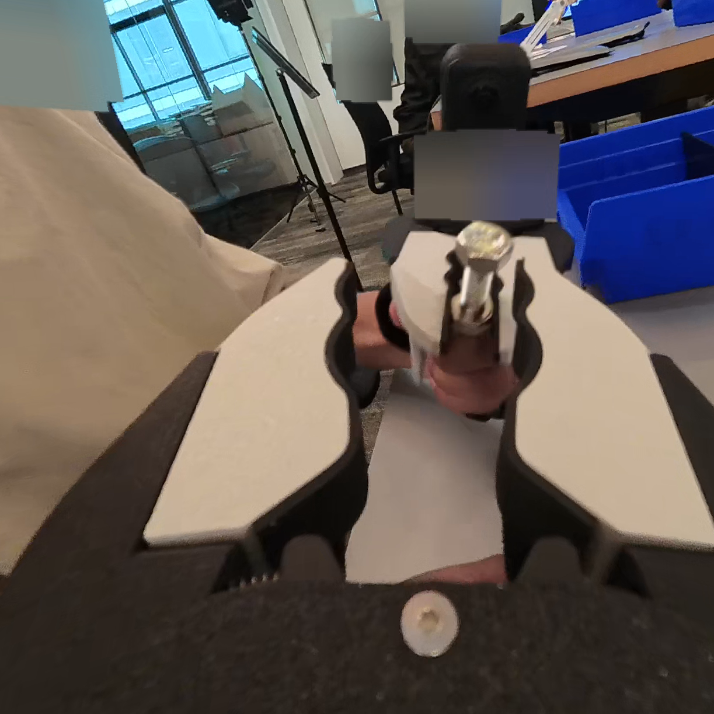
Could you estimate how far the spot at pixel x=317, y=298 is from the camera? In cm, please. No need to be exact.
That's 11 centimetres.
what depth is the spot at pixel x=191, y=62 at
In cm, please. No need to be exact.
Roughly 441 centimetres.
Relative to the camera, is the spot at pixel x=28, y=624 nearer than the spot at pixel x=406, y=490?
yes
Let me check the distance from the spot at pixel x=317, y=298 to the spot at pixel x=511, y=429. In cm, please. No need to be exact.
I'd say 5 centimetres.
